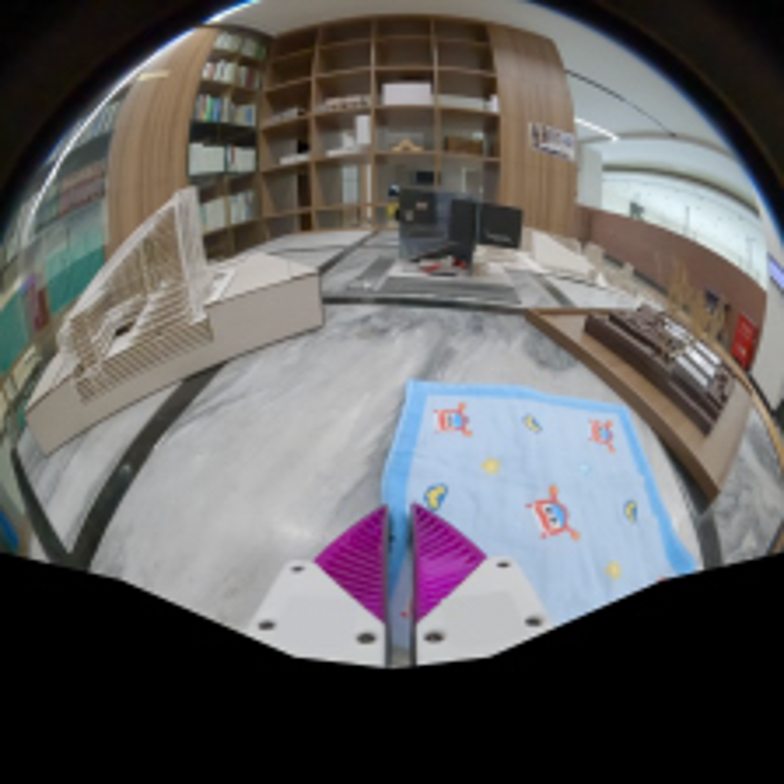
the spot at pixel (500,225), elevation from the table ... 14.1 centimetres
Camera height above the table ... 19.0 centimetres
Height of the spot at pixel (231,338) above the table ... 3.2 centimetres
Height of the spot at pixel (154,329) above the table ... 8.5 centimetres
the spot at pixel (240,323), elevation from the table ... 4.9 centimetres
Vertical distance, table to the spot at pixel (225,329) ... 4.8 centimetres
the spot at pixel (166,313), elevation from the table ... 9.8 centimetres
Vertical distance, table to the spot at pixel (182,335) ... 6.3 centimetres
